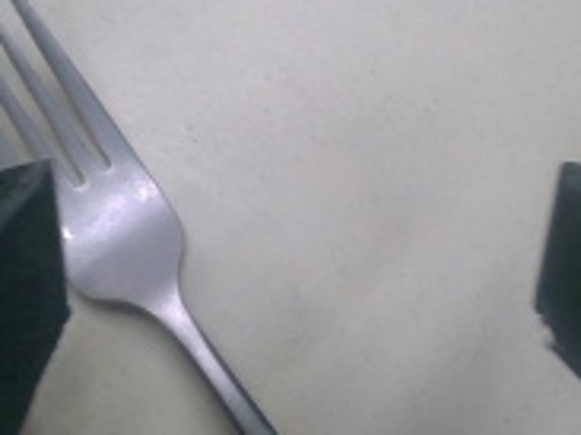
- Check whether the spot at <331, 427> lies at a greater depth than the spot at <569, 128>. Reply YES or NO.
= NO
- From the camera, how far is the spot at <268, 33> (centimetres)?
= 14.7
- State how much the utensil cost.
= Can't tell from the photo.
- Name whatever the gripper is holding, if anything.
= Nothing; the jaws are open.
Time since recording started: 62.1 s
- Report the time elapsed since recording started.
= 62.1 s
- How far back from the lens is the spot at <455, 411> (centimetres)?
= 13.3
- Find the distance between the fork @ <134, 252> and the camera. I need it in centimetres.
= 12.8
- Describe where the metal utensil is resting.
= The fork is lying on a pale, off-white surface.
